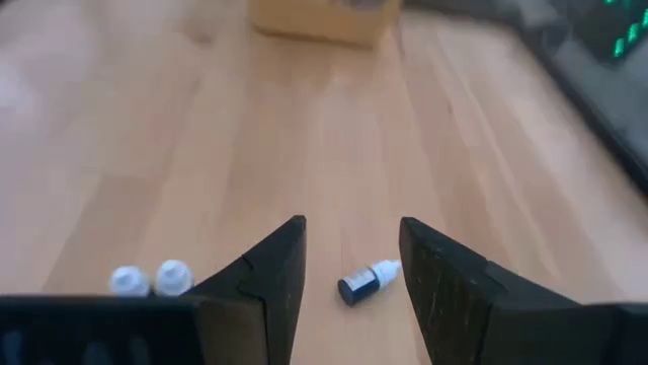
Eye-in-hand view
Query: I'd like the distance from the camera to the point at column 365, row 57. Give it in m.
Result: approximately 0.435 m
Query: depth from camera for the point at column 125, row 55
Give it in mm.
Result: approximately 352 mm
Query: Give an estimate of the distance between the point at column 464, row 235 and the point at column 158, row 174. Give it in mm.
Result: approximately 258 mm
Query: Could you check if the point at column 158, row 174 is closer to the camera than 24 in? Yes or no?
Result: yes
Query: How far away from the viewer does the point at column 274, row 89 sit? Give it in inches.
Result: approximately 14.1 in
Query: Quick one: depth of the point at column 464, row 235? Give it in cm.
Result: approximately 27.6 cm
